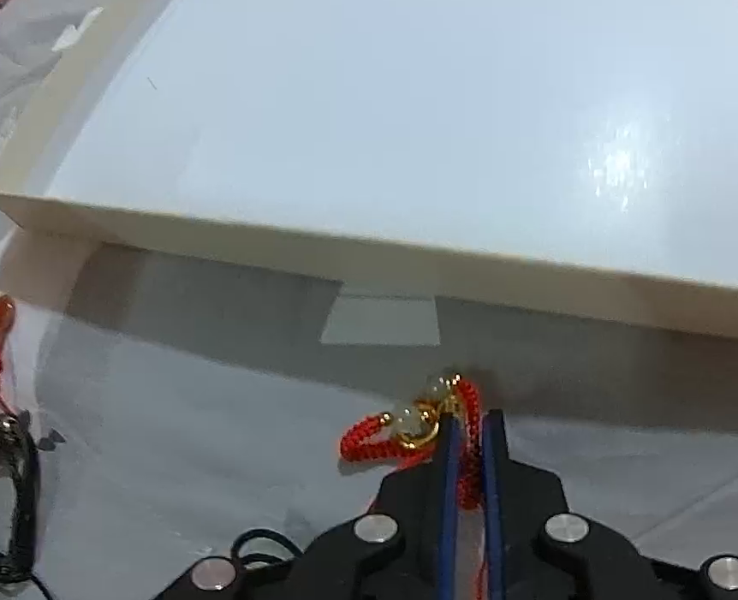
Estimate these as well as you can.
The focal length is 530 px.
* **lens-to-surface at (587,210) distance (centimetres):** 15
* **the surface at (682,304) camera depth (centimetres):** 12
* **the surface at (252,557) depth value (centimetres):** 13
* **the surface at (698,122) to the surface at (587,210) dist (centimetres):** 6
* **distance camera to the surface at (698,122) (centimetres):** 16
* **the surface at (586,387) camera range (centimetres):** 13
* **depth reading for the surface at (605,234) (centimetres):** 15
